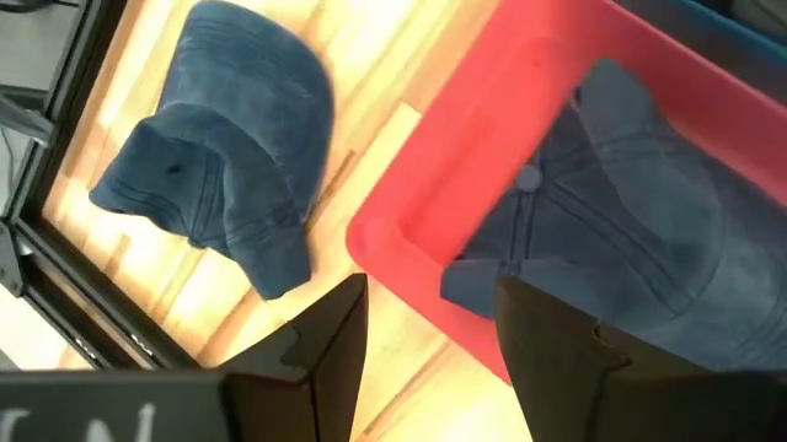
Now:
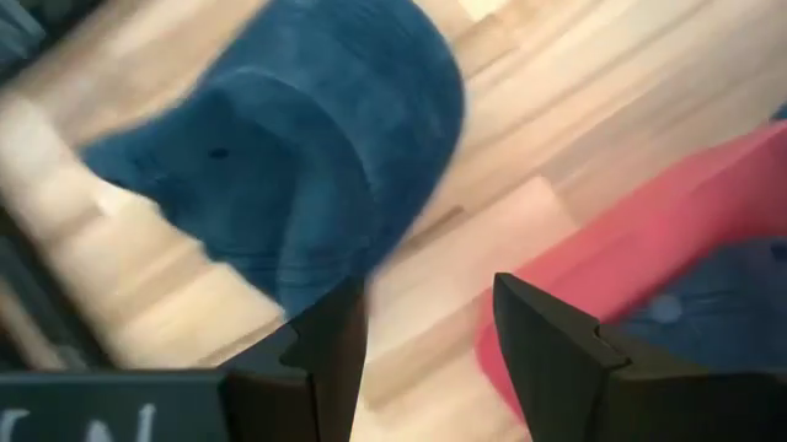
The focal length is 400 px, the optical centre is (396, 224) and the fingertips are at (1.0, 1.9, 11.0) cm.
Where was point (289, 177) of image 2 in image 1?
[220, 171]
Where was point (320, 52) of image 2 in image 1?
[202, 72]
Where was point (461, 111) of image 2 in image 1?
[325, 75]
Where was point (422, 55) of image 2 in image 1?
[272, 47]
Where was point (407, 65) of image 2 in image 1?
[263, 58]
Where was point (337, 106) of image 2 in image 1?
[225, 106]
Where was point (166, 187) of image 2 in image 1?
[150, 204]
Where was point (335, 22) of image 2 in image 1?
[205, 48]
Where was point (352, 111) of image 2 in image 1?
[235, 106]
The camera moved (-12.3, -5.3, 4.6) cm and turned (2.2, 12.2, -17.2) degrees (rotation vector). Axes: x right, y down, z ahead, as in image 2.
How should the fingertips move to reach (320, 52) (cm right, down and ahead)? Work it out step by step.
Same point in image 1: (202, 72)
Lens distortion: small
With the camera's turn undone = (202, 72) rotated by (-2.2, -12.2, 17.2) degrees = (150, 3)
Disparity in x = 150 - 320 = -170 px
Pixels from centre = 150 - 396 = -246 px
Depth = (focal length · move right - pixels from centre · move ahead) / disparity = (400 · (-12.3) - (-246) · 4.6) / (-170) = (-4920 - (-1131.6)) / (-170) = -3788.4 / (-170) = 22.3 cm
Right of the camera = (x - centre x) · depth / focal length = (320 - 396) · 22.3 / 400 = -4.2 cm
Down from the camera = (y - centre y) · depth / focal length = (52 - 224) · 22.3 / 400 = -9.6 cm
From the fingertips = (right, down, depth) - fingertips = (-4.2, -9.6, 22.3) - (1.0, 1.9, 11.0) = (-5.2, -11.5, 11.3) cm
Between the fingers? no
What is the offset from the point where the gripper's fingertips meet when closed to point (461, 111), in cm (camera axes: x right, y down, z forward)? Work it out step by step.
Same point in image 1: (325, 75)
Lens distortion: small
With the camera's turn undone = (325, 75) rotated by (-2.2, -12.2, 17.2) degrees = (284, 57)
Disparity in x = 284 - 461 = -177 px
Pixels from centre = 284 - 396 = -112 px
Depth = (focal length · move right - pixels from centre · move ahead) / disparity = (400 · (-12.3) - (-112) · 4.6) / (-177) = (-4920 - (-515.2)) / (-177) = -4404.8 / (-177) = 24.9 cm
Right of the camera = (x - centre x) · depth / focal length = (461 - 396) · 24.9 / 400 = 4.0 cm
Down from the camera = (y - centre y) · depth / focal length = (111 - 224) · 24.9 / 400 = -7.0 cm
From the fingertips = (right, down, depth) - fingertips = (4.0, -7.0, 24.9) - (1.0, 1.9, 11.0) = (3.0, -8.9, 13.9) cm
Between the fingers? no
